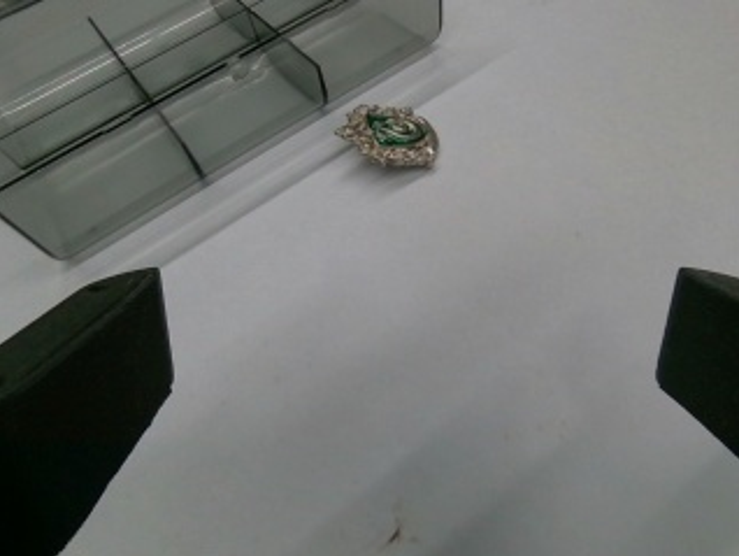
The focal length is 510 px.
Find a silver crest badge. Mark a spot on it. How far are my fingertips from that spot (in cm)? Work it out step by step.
Where the fingertips would meet: pixel (419, 312), depth ≈ 11.4 cm
Silver crest badge: pixel (396, 138), depth ≈ 18.9 cm
Forward = object depth - fingertip depth = 18.9 - 11.4 = 7.5 cm
Right of the fingertips ≈ -0.2 cm
Down from the fingertips ≈ -6.0 cm
Straight-line distance = √(forward² + right² + down²) = √(7.5² + (-0.2)² + (-6.0)²) = 9.6 cm
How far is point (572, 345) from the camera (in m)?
0.147
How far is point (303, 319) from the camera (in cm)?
16.5
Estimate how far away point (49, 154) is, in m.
0.216
